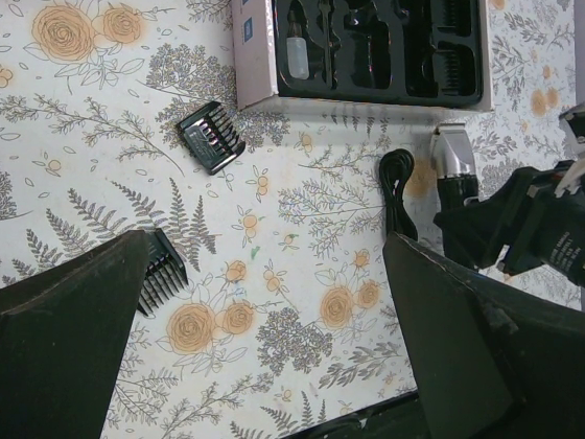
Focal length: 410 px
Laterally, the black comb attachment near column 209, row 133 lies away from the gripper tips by 4.8 centimeters to the left.
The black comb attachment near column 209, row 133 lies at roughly 32.6 centimeters from the camera.
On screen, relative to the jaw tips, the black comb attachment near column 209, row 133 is higher.
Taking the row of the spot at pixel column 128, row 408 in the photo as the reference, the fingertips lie above it.
